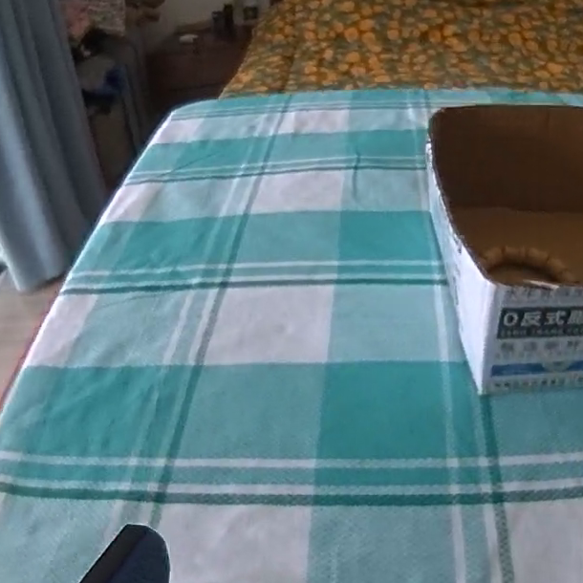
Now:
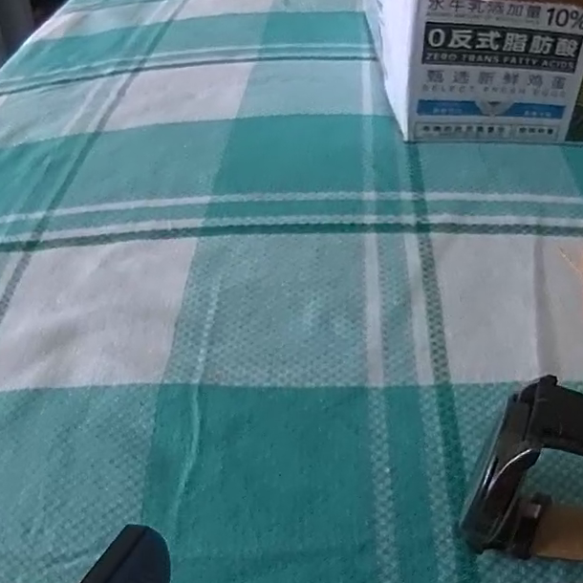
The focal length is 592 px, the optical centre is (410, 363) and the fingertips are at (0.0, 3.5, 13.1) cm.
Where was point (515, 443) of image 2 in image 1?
out of view
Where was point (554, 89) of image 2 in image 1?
out of view
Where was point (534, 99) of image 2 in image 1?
out of view
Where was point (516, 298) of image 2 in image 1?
[572, 566]
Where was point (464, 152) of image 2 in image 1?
[530, 406]
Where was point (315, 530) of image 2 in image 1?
out of view
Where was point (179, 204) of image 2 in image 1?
[290, 466]
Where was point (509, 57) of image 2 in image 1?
[572, 329]
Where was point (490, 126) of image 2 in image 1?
[553, 379]
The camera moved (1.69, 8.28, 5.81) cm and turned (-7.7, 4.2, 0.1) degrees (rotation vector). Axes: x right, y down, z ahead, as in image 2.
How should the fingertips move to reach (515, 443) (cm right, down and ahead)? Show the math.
Same point in image 1: out of view, so can't triangulate
Depth by eye ≈ 12.8 cm
Right of the camera = (x - centre x) × depth / focal length = (515 - 410) × 12.8 / 592 = 2.3 cm
Down from the camera = (y - centre y) × depth / focal length = (443 - 363) × 12.8 / 592 = 1.7 cm
From the fingertips = (right, down, depth) - fingertips = (2.3, 1.7, 12.8) - (0.0, 3.5, 13.1) = (2.3, -1.8, -0.3) cm
Between the fingers? maybe
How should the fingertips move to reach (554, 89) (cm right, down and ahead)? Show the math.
Same point in image 1: out of view, so can't triangulate
Depth by eye ≈ 26.2 cm
Right of the camera ≈ 7.1 cm
Down from the camera ≈ -13.5 cm
From the fingertips = (right, down, depth) - fingertips = (7.1, -13.5, 26.2) - (0.0, 3.5, 13.1) = (7.1, -17.0, 13.1) cm
Between the fingers? no
